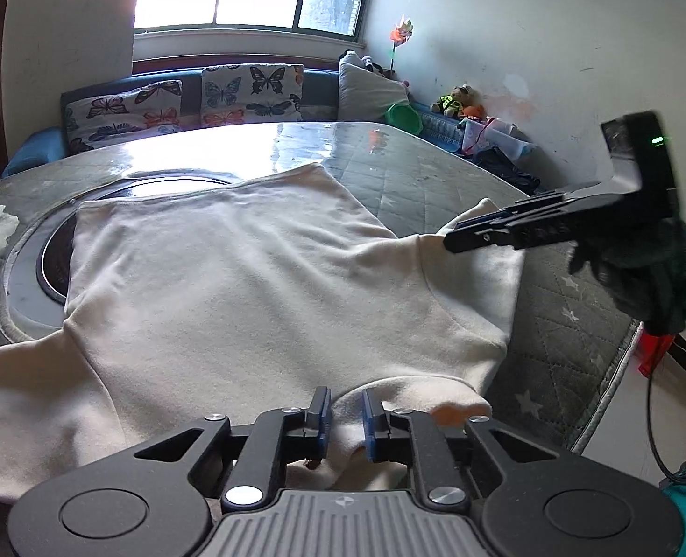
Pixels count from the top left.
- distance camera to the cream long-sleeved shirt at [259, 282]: 0.237 meters
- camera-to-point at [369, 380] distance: 0.177 meters
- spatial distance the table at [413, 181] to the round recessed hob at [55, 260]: 0.452 meters
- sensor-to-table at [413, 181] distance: 0.481 meters
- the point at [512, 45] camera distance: 1.706 meters
